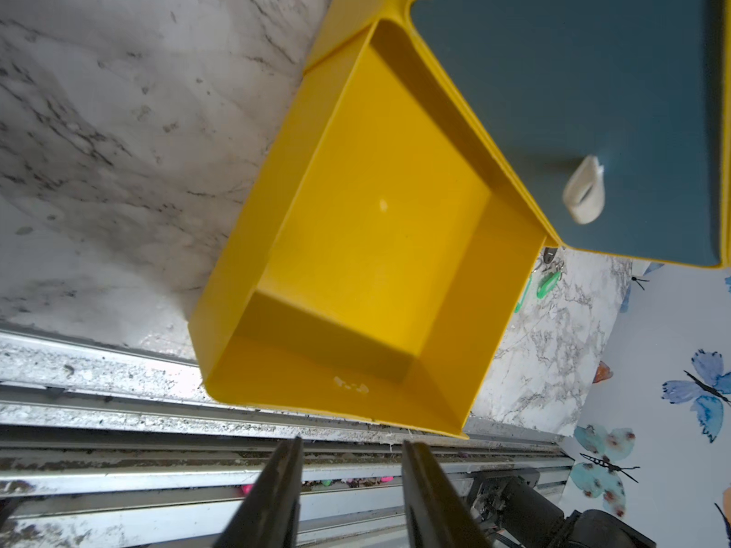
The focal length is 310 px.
1. Of the spot at column 172, row 189 and the spot at column 630, row 27, which has the smaller depth?
The spot at column 630, row 27
2. Tell me how far into the scene the spot at column 578, row 307 sits, measured from the camera.
0.490 m
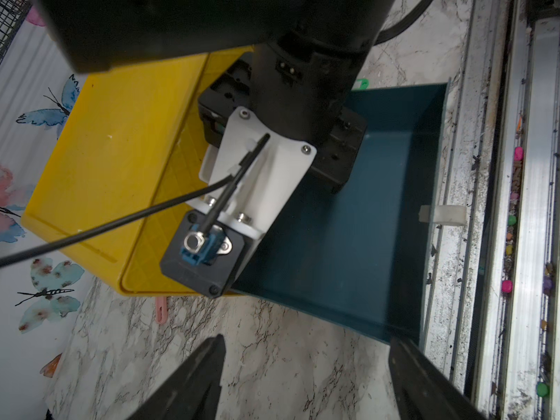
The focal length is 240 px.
3. Of the spot at column 246, row 208 and the spot at column 517, row 275, which has the smaller depth?
The spot at column 246, row 208
4. Tell me how far into the scene the spot at column 322, row 302 sits, measured from the camera.
0.229 m
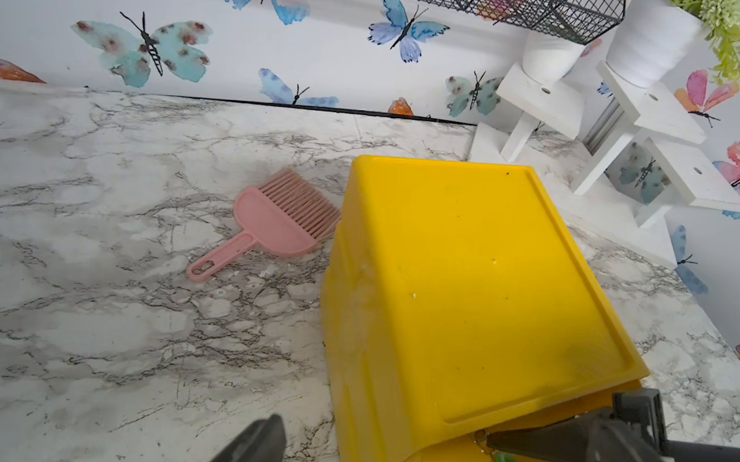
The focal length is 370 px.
5. Of the spot at column 221, row 445 and the spot at column 662, row 276, which has the smaller depth?
The spot at column 221, row 445
6. Tell me how far into the scene the spot at column 551, row 405 sits, measured from the camera.
0.213 m
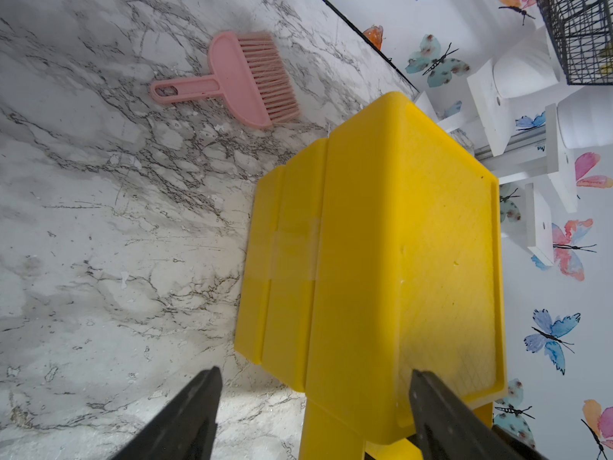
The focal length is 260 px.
7. Of the spot at column 489, row 127 and the spot at column 400, row 307, which has the smaller depth?
The spot at column 400, row 307
8. Tell me how far into the scene the spot at column 500, row 34 sits, measured from the camera.
0.505 m
